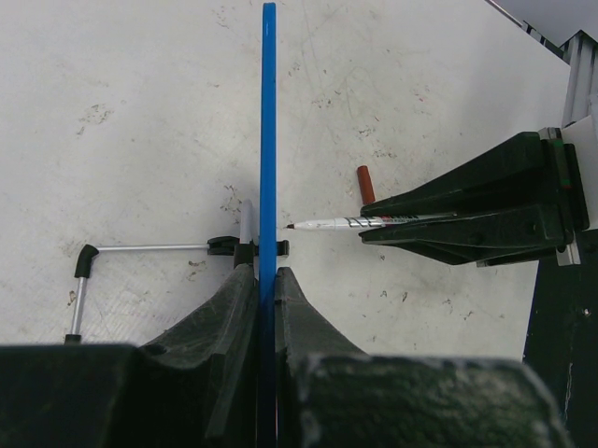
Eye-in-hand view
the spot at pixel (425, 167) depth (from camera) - 47.5 centimeters.
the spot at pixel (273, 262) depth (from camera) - 13.0 centimeters.
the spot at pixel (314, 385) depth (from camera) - 3.2 centimeters.
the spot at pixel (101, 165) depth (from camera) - 33.3 centimeters.
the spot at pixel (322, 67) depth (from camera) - 46.1 centimeters.
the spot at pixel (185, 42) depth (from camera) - 40.3 centimeters.
